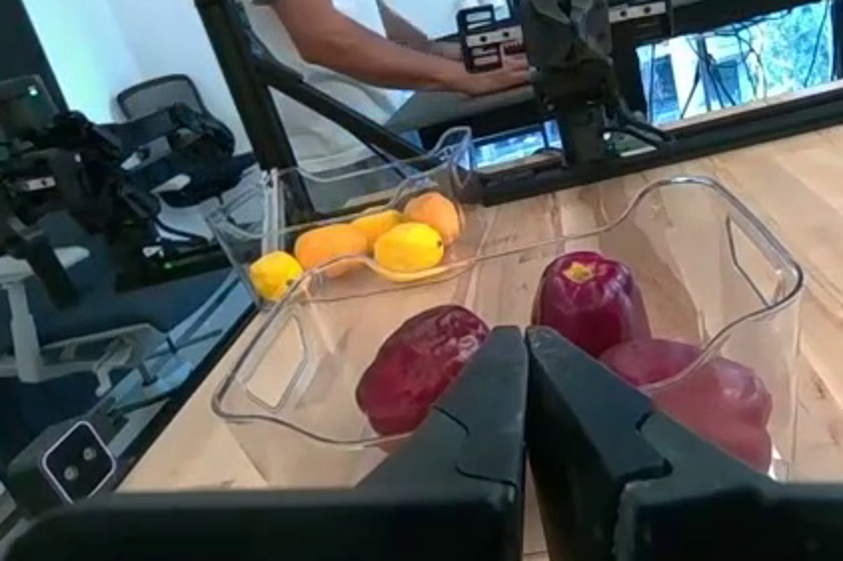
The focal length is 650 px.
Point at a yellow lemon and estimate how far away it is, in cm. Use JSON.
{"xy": [408, 248], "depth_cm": 61.2}
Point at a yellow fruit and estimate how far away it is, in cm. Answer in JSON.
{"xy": [274, 270], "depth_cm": 63.5}
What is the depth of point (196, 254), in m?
0.86
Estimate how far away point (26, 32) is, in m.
2.24
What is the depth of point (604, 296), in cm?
33.9
